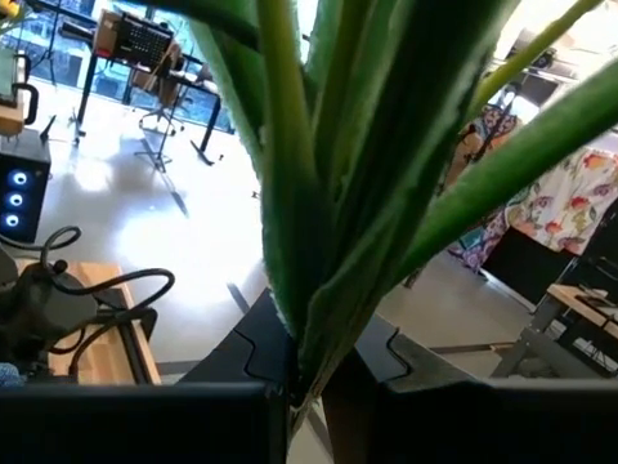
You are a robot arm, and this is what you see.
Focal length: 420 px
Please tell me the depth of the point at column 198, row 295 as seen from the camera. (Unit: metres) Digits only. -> 2.428
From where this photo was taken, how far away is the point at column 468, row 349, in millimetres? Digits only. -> 3298
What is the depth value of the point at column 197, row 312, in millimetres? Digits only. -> 2277
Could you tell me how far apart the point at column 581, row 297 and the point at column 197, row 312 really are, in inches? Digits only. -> 84.1
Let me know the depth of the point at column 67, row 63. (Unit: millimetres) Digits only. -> 3607
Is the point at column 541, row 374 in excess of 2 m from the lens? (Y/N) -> Y
